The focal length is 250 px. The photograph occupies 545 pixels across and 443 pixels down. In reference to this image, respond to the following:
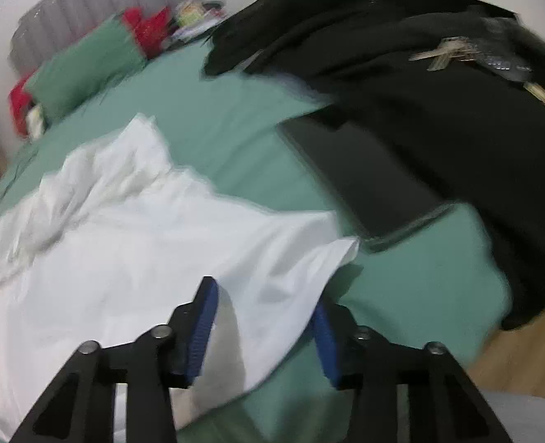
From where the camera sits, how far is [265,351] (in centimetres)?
11.7

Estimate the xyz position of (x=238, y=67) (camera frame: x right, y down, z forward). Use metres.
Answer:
(-0.059, -0.273, 0.389)

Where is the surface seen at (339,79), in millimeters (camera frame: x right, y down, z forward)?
(76, -157, 243)

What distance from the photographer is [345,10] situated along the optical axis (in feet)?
0.903

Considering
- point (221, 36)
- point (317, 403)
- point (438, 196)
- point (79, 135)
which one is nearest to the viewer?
point (317, 403)

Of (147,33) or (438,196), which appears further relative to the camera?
(147,33)

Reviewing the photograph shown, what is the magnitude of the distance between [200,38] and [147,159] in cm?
108.8

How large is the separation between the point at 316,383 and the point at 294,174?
153 mm

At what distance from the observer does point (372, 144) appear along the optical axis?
8.00 inches

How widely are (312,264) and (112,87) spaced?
116.7 cm

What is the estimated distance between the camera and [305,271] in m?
0.128

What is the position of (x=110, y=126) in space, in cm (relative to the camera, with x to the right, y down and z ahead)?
(-34.5, -20.6, 43.7)

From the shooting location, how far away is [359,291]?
0.135 metres

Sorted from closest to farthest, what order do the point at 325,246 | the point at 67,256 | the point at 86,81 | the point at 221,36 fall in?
the point at 325,246, the point at 67,256, the point at 221,36, the point at 86,81

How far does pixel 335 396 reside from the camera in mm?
101

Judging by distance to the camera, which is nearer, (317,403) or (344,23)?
(317,403)

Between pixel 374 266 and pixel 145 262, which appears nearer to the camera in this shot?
pixel 374 266

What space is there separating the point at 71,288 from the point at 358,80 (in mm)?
349

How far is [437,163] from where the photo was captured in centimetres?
15.7

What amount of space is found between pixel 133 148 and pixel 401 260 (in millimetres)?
318

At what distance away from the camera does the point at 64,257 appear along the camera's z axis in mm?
202

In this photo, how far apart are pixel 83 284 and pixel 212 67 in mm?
453

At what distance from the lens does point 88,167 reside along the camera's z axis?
10.88 inches
